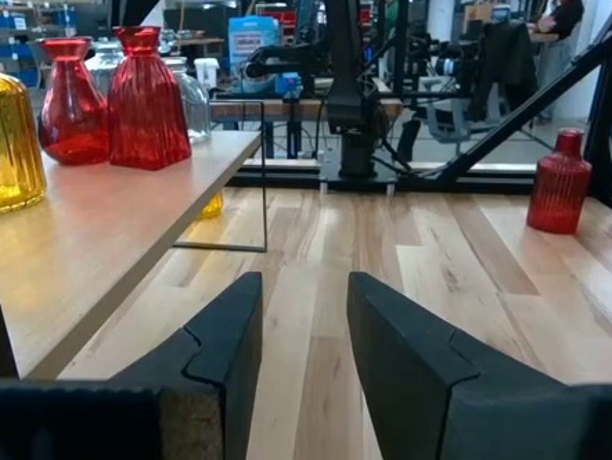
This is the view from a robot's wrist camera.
Which side edge, left or right, would the red vase at <146, 108> leave the frame through if it took the shortest horizontal path out?
(a) left
(b) right

a

Want the red vase at <146, 108> farther from the image centre? Push it from which side, left or right?
(a) right
(b) left

a

